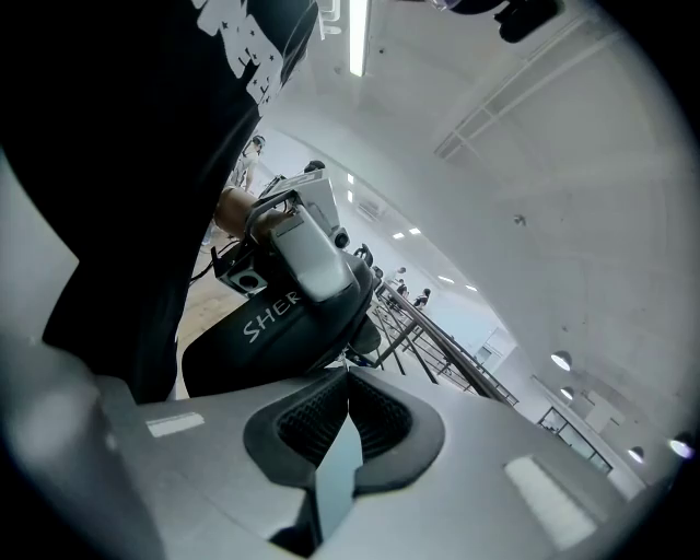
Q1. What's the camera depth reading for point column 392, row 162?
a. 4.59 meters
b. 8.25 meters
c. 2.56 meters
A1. c

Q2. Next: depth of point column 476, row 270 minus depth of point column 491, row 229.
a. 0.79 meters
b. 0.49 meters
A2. b

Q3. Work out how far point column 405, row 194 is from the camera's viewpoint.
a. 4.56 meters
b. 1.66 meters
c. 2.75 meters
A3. c

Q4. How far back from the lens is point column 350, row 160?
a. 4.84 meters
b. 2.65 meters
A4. b

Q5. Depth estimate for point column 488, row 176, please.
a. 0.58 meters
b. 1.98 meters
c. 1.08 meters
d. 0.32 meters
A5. b

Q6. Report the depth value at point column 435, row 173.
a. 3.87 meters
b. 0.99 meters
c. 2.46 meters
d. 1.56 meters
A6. c

